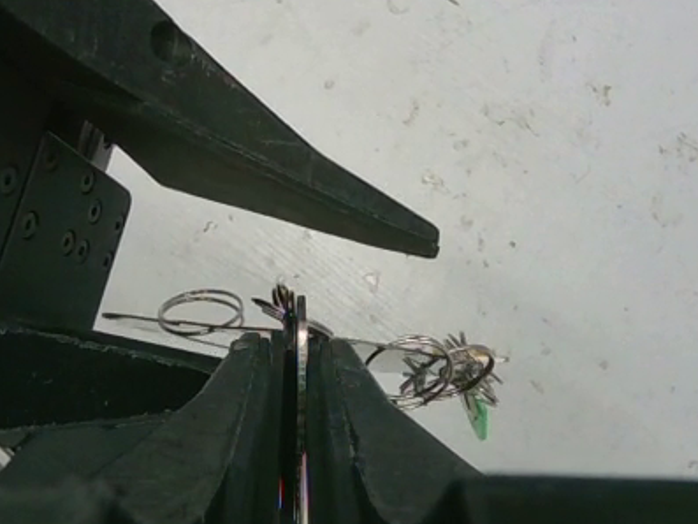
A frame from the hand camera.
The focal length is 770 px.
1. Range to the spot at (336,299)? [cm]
about 49.7 cm
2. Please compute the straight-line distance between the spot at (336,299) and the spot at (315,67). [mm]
about 167 mm
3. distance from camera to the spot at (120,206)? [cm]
about 18.2 cm
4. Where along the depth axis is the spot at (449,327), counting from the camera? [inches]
about 19.4 in
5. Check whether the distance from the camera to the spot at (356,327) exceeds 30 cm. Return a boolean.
true
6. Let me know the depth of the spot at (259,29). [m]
about 0.543 m
